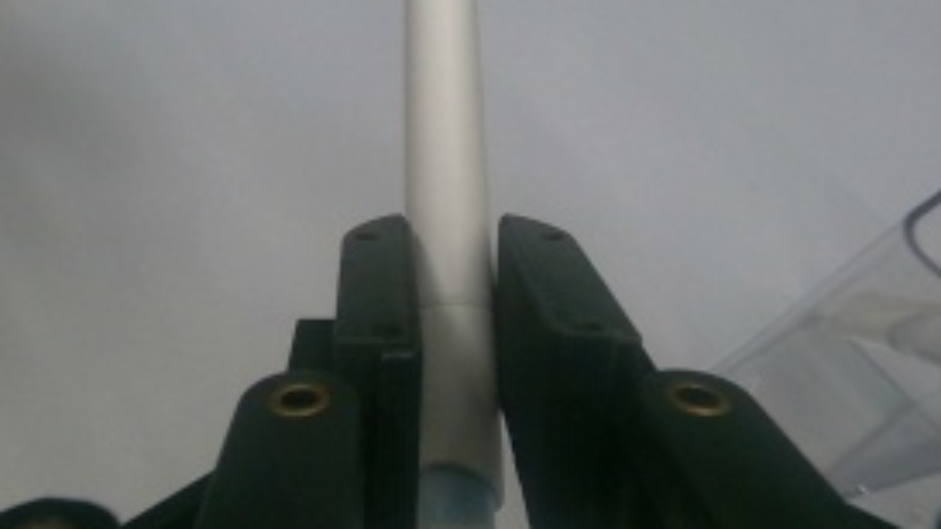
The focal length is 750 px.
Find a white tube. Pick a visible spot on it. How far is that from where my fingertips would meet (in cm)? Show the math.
Where the fingertips would meet: at (429, 273), depth ≈ 11.2 cm
White tube: at (458, 431), depth ≈ 8.2 cm
Forward = object depth - fingertip depth = 8.2 - 11.2 = -3.0 cm
Right of the fingertips ≈ 0.1 cm
Down from the fingertips ≈ 1.5 cm
Distance = sqrt(forward^2 + right^2 + down^2) = sqrt((-3.0)^2 + 0.1^2 + 1.5^2) = 3.4 cm
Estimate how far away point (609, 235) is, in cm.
25.6
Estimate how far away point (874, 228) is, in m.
0.262
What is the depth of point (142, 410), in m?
0.221
